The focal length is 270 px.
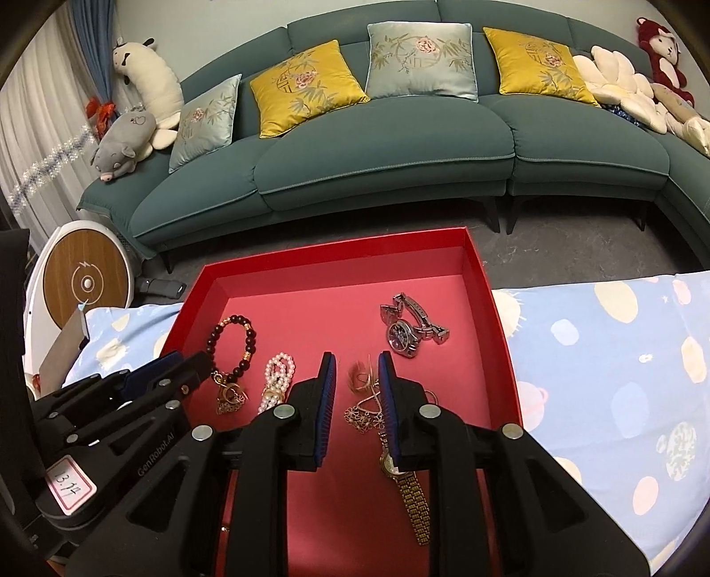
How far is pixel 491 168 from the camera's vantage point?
1.882 feet

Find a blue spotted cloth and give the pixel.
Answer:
[613,355]

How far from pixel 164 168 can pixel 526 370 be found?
150.0 centimetres

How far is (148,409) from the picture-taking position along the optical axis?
0.283 ft

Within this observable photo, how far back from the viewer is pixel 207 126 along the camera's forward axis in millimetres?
890

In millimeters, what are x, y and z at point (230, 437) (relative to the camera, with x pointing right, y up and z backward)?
(-38, -46, -69)

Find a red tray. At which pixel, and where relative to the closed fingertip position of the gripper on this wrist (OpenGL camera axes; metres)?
[337, 253], offset (-0.015, 0.064, -0.087)

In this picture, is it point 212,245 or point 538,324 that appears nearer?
point 538,324

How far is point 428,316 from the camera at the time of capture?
201mm

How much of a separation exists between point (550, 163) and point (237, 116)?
1.213m

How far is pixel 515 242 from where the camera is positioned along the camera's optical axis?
29.45 inches

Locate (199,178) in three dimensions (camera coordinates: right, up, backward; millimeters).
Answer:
(-531, 372, -768)

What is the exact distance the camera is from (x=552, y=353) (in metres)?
0.151

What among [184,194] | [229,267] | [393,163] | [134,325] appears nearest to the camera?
[229,267]

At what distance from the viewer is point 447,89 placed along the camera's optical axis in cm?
72.0

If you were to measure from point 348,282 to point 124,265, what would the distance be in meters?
1.204

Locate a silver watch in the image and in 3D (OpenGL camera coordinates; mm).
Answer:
(408, 331), at (35, -28, -176)

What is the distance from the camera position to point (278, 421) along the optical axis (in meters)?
0.073

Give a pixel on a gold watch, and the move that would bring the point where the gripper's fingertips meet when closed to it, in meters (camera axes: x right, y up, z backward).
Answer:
[406,484], offset (0.028, -0.074, 0.006)

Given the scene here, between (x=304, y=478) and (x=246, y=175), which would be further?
(x=246, y=175)

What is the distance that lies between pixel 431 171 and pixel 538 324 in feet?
1.744
